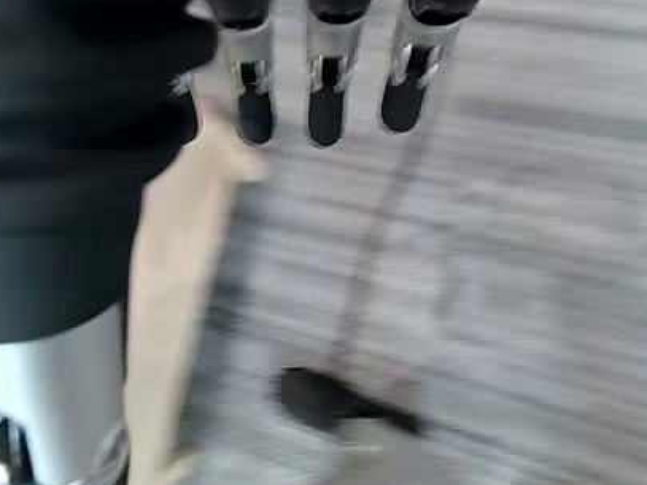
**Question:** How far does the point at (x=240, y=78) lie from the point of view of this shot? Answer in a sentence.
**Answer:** The point at (x=240, y=78) lies at roughly 0.143 m from the camera.

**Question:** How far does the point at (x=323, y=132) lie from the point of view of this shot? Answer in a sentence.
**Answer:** The point at (x=323, y=132) lies at roughly 0.197 m from the camera.

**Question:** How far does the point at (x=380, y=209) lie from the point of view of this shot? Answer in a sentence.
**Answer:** The point at (x=380, y=209) lies at roughly 0.603 m from the camera.

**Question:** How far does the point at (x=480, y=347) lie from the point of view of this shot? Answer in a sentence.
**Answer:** The point at (x=480, y=347) lies at roughly 0.570 m from the camera.

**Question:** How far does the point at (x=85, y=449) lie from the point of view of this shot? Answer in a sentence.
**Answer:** The point at (x=85, y=449) lies at roughly 0.076 m from the camera.

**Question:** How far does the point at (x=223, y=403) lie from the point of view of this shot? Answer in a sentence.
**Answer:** The point at (x=223, y=403) lies at roughly 0.596 m from the camera.

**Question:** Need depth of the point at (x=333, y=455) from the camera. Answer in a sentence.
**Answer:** The scene depth at the point at (x=333, y=455) is 0.570 m.

